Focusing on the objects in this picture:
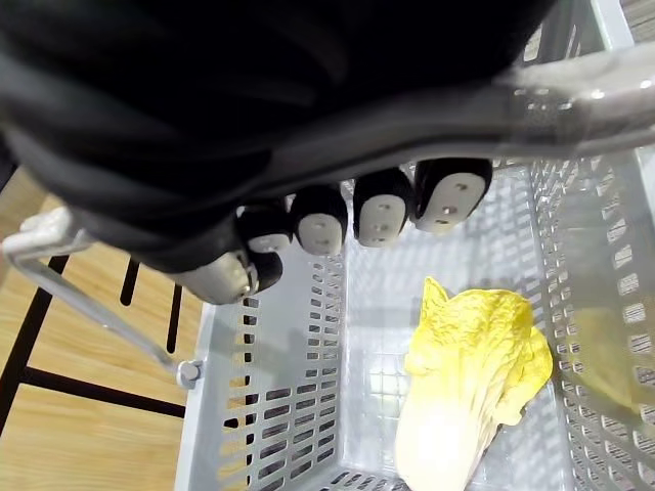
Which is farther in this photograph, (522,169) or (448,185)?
(522,169)

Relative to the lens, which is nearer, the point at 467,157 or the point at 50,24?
the point at 50,24

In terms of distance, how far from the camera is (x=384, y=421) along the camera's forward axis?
0.322m

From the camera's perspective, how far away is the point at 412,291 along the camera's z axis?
34.5 cm

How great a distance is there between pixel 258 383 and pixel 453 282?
21.8cm

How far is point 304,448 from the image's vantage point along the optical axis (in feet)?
0.907

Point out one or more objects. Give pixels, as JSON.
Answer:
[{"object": "yellow cabbage", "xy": [471, 380]}]

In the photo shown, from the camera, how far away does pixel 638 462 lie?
0.428 feet

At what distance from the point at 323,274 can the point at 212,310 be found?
5.85 inches

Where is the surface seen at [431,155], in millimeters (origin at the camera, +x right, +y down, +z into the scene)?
(24, -22, 67)

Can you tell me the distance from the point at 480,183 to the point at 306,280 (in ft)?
0.784

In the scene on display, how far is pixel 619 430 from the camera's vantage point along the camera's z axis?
5.83 inches

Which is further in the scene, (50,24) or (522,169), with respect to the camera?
(522,169)

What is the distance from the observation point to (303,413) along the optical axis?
0.923 feet

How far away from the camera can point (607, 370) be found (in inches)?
6.21

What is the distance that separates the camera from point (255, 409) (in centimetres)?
23.2

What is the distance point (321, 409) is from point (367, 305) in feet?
0.400

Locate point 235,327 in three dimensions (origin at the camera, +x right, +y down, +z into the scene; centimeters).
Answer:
(-6.0, 5.1, 22.3)
